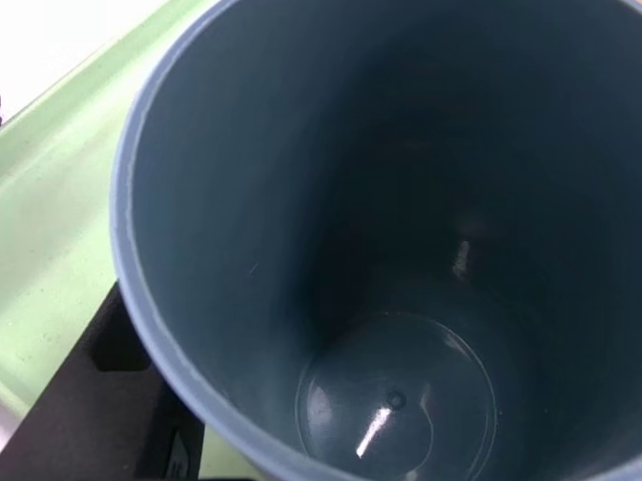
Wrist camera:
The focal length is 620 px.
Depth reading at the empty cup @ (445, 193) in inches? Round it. 6 in.
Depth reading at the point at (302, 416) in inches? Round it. 7 in.
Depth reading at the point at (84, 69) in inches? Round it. 8 in.
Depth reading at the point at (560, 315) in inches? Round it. 5 in.
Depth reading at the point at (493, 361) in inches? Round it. 7 in.
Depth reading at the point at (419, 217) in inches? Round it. 6 in.
